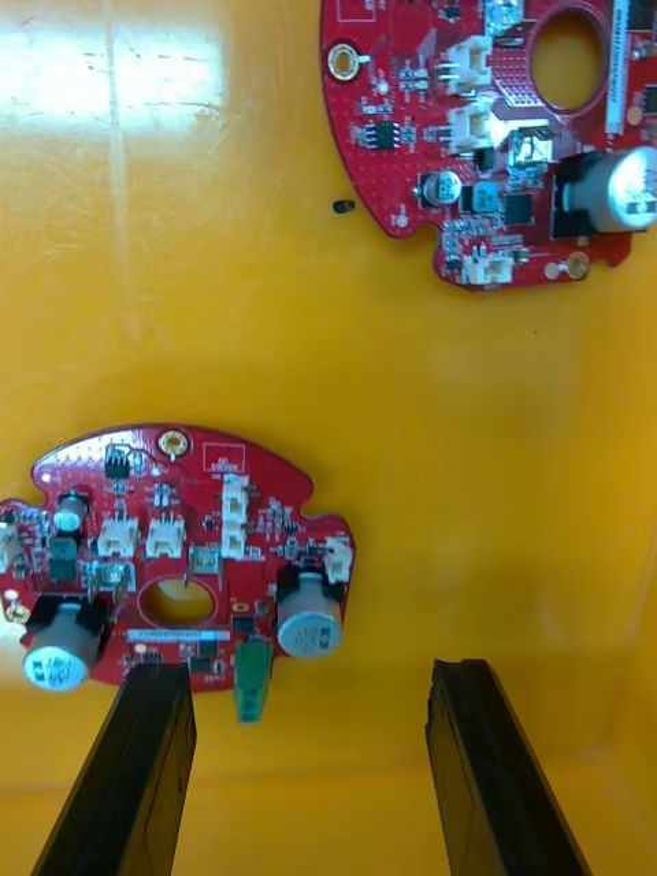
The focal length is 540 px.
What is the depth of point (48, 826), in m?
0.165
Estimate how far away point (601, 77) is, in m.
0.116
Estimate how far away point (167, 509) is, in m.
0.135
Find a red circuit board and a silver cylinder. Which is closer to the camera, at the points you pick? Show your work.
Red circuit board: pixel (192, 479), depth ≈ 13.3 cm
Silver cylinder: pixel (619, 189), depth ≈ 10.6 cm
Compare the depths: 10.6 < 13.3
Answer: silver cylinder
